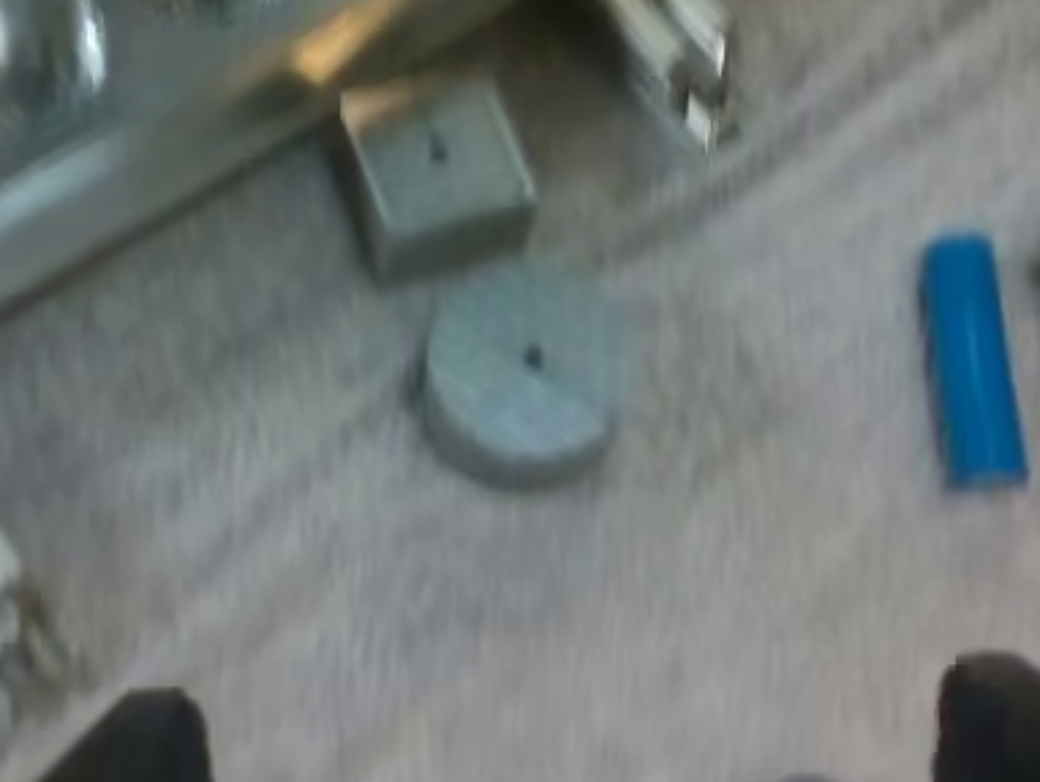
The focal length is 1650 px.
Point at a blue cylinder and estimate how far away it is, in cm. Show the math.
Pixel: (962, 298)
Opposite edges: (950, 235), (988, 485)
Size in pixels = √((988 - 950)² + (485 - 235)²) = 253 px
Physical size ≈ 6.7 cm
Depth = focal length × physical size / size in pixels = 1650 × 6.7 / 253 = 43.7 cm
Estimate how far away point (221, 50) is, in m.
0.381
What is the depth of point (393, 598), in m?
0.390
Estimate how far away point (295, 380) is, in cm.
41.0
